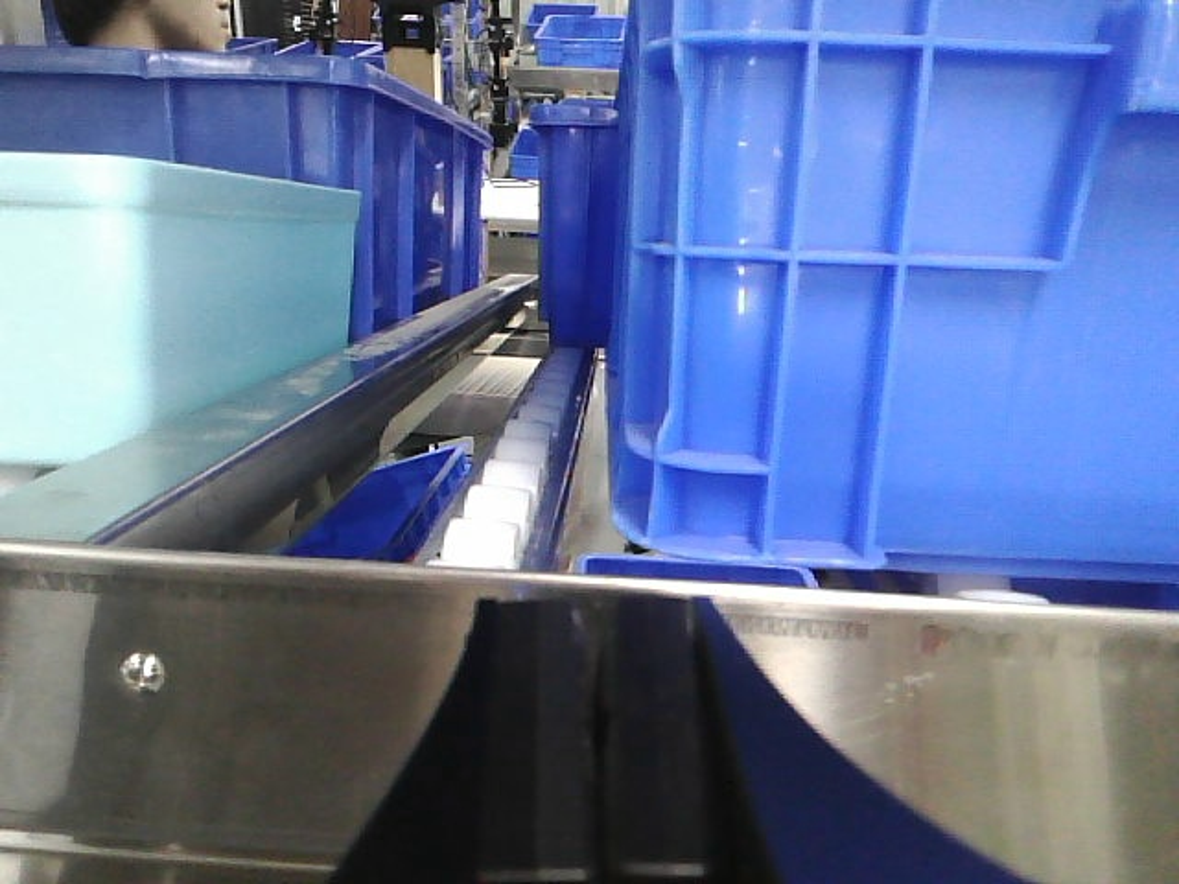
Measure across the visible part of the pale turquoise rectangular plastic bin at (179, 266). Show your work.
Actual size ≈ 8.8 cm
Edge pixels: (179, 166), (179, 413)
Size in pixels = 413 - 166 = 247 px
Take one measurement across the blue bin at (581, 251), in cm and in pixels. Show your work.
Actual size ≈ 17.0 cm
Edge pixels: (573, 102), (587, 344)
Size in pixels = sqrt((587 - 573)^2 + (344 - 102)^2) = 242 px
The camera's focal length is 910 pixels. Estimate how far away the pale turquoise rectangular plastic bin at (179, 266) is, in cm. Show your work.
Distance = focal length * actual size / size in pixels = 910 * 8.8 / 247 = 32.4 cm
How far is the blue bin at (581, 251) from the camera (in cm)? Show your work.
Distance = focal length * actual size / size in pixels = 910 * 17.0 / 242 = 63.9 cm
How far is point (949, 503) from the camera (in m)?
0.26
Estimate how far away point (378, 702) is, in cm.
19.6
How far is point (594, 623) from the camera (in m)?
0.10
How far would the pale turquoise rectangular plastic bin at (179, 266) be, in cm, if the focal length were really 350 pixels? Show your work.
Distance = focal length * actual size / size in pixels = 350 * 8.8 / 247 = 12.5 cm
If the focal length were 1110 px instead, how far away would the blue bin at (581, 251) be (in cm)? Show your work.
Distance = focal length * actual size / size in pixels = 1110 * 17.0 / 242 = 78.0 cm
